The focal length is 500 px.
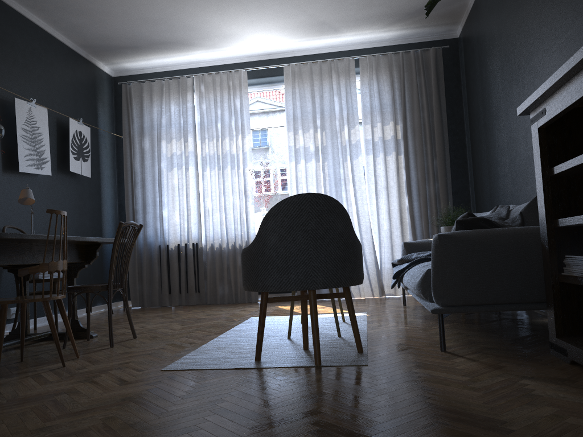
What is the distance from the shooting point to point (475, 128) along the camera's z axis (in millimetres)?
5336

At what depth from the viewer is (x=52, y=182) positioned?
5.07 m

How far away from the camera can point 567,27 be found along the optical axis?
9.58ft

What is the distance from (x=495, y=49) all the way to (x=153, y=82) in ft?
13.0

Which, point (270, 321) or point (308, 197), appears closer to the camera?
point (308, 197)

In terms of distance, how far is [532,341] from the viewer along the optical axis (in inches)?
104

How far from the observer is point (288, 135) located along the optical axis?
5.93 meters

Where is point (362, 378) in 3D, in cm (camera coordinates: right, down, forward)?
(29, 63, 208)

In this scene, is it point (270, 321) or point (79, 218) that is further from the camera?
point (79, 218)

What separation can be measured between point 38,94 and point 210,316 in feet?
9.01

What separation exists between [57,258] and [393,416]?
8.74ft

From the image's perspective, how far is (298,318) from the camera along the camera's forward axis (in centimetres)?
416

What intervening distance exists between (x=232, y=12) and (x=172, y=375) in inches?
156

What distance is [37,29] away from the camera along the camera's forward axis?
5.00 metres

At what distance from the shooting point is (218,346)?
9.95 ft

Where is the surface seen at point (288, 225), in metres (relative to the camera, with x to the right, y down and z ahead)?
(-0.01, 0.00, 2.37)

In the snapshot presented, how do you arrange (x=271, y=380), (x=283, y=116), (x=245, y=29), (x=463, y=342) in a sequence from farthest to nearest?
(x=283, y=116)
(x=245, y=29)
(x=463, y=342)
(x=271, y=380)

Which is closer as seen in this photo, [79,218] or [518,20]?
[518,20]

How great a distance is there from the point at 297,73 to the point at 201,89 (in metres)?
1.18

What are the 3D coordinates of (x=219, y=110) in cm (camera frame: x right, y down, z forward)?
(-87, -140, 608)

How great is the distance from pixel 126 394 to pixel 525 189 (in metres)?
3.20

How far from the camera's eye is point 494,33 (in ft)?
14.5

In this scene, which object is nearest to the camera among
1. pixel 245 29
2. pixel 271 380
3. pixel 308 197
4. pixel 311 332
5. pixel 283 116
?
pixel 271 380
